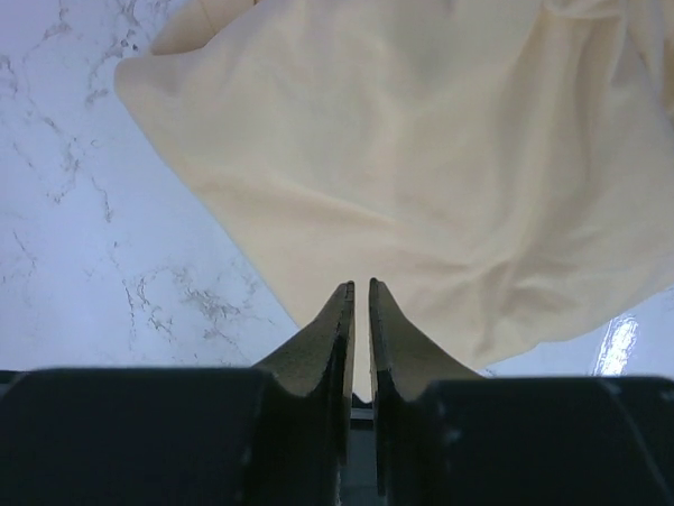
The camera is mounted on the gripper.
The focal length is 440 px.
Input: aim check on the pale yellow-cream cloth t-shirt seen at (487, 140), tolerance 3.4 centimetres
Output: No
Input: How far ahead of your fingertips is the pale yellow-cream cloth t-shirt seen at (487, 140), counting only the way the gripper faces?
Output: 7.3 centimetres
